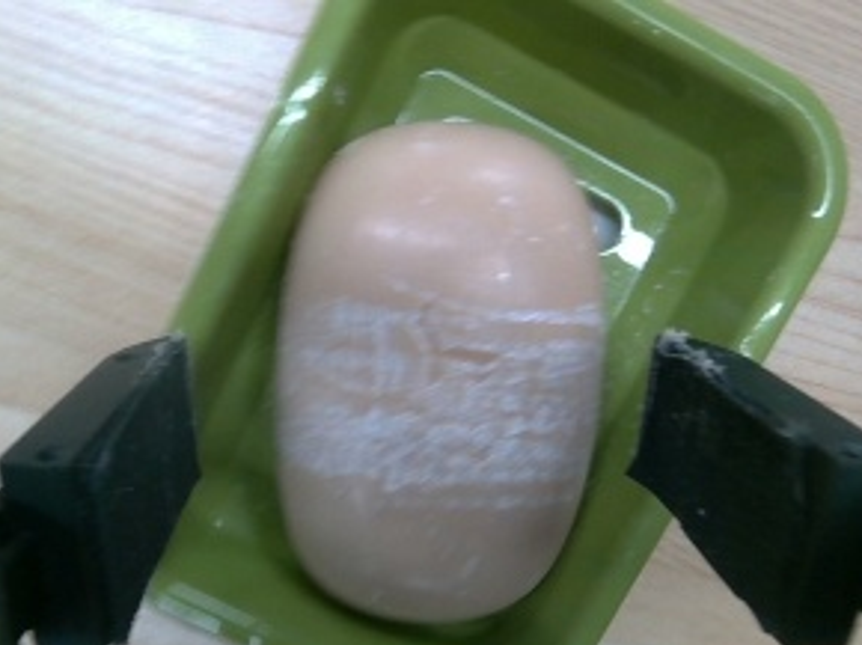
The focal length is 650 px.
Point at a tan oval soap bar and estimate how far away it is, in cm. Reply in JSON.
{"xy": [441, 319], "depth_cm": 9.8}
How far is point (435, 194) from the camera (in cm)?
9.5
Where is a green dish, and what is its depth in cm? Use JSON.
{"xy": [697, 138], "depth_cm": 12.6}
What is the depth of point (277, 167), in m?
0.102
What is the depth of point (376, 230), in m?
0.099
